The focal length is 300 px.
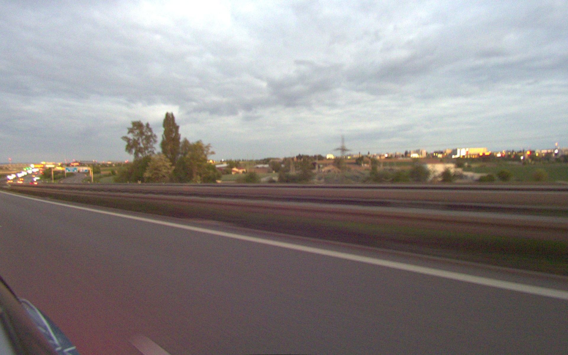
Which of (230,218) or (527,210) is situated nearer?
(527,210)

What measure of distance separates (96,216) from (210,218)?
5662mm

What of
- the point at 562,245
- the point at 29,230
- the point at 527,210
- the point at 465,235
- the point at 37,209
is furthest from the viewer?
the point at 37,209

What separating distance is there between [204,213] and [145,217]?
238 cm

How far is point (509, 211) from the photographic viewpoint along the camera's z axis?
7284mm

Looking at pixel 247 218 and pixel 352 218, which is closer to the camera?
pixel 352 218

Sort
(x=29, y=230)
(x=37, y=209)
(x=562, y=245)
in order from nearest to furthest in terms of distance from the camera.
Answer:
(x=562, y=245), (x=29, y=230), (x=37, y=209)

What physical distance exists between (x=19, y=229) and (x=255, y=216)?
300 inches

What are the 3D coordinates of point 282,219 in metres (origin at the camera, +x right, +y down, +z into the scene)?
(0.10, 1.32, 9.38)

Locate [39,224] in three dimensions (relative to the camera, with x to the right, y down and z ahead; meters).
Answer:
(-8.56, 1.68, 10.52)

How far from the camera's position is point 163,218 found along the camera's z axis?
11.6 m

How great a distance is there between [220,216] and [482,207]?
27.6 ft

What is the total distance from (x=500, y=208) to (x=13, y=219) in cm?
1701

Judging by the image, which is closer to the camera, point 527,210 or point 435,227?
point 435,227

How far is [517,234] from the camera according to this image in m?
4.82

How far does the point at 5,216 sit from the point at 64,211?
2712mm

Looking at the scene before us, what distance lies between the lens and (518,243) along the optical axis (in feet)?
17.7

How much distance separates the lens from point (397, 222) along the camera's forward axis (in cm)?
607

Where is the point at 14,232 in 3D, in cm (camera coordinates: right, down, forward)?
(-806, 164, 897)

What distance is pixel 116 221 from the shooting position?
11.2 meters

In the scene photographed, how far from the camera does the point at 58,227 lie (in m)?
9.77

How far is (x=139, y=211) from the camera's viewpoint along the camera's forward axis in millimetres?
13913

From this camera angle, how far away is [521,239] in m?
5.35
